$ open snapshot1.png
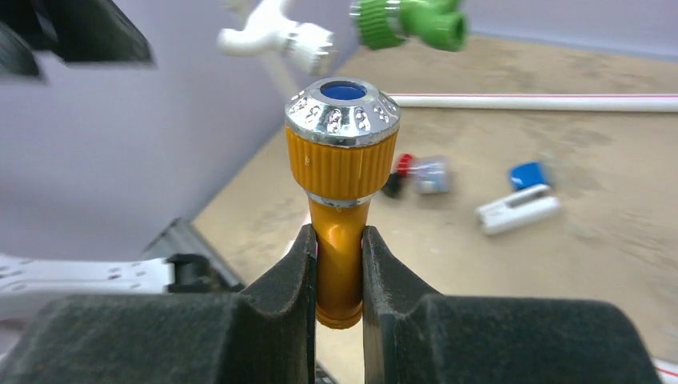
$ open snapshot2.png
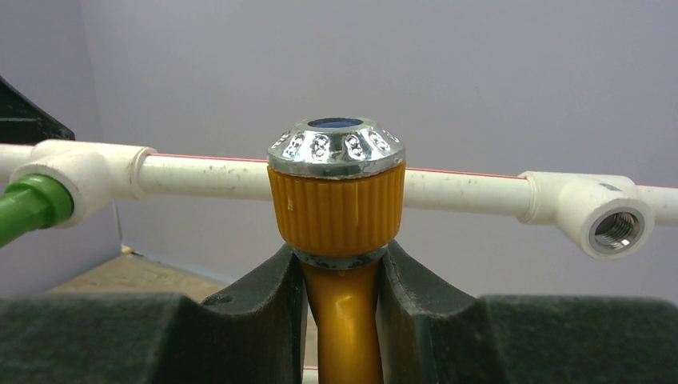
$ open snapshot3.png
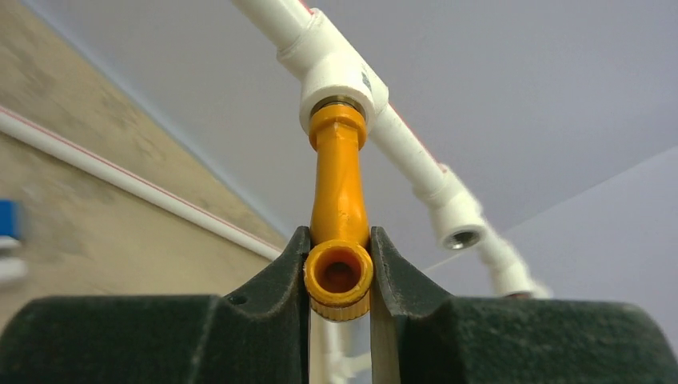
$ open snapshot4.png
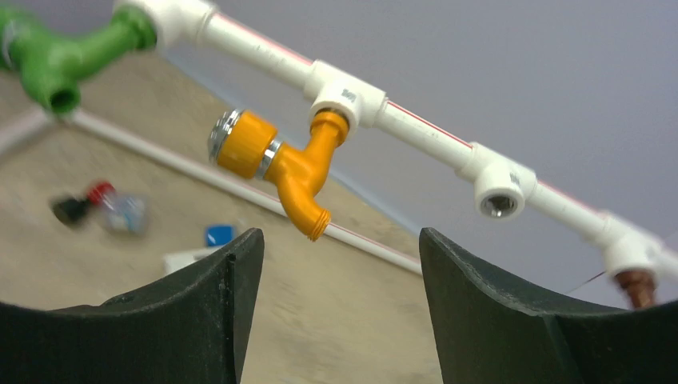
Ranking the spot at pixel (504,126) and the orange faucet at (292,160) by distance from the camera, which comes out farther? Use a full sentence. Of the spot at pixel (504,126) and the orange faucet at (292,160), the camera is farther from the spot at pixel (504,126).
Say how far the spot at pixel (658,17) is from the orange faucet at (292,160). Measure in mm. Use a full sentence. The Euclidean distance from the spot at pixel (658,17) to the orange faucet at (292,160) measures 555 millimetres.
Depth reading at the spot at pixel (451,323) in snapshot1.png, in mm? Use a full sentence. The distance from the camera to the spot at pixel (451,323) in snapshot1.png is 35 millimetres.
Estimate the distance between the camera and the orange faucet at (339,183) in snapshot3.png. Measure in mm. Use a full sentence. The range from the camera to the orange faucet at (339,183) in snapshot3.png is 136 millimetres.
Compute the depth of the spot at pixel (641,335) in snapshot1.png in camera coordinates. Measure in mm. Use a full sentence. From where the picture was taken, the spot at pixel (641,335) in snapshot1.png is about 378 millimetres away.
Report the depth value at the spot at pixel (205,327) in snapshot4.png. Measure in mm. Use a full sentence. The z-distance from the camera to the spot at pixel (205,327) in snapshot4.png is 87 millimetres.
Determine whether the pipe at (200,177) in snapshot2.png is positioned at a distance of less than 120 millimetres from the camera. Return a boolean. False
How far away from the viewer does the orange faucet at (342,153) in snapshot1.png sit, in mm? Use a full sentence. Relative to the camera, the orange faucet at (342,153) in snapshot1.png sits at a depth of 104 millimetres.
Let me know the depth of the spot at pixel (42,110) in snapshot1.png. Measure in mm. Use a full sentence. The distance between the lens and the spot at pixel (42,110) in snapshot1.png is 530 millimetres.
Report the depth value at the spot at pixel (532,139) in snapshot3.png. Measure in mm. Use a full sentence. The spot at pixel (532,139) in snapshot3.png has a depth from the camera of 602 millimetres.
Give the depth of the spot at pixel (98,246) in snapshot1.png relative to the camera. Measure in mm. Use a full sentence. In camera coordinates, the spot at pixel (98,246) in snapshot1.png has a depth of 669 millimetres.
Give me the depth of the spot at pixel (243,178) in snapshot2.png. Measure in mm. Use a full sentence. The distance from the camera to the spot at pixel (243,178) in snapshot2.png is 200 millimetres.
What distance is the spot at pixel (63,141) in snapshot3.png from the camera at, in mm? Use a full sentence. The spot at pixel (63,141) in snapshot3.png sits 430 millimetres from the camera.
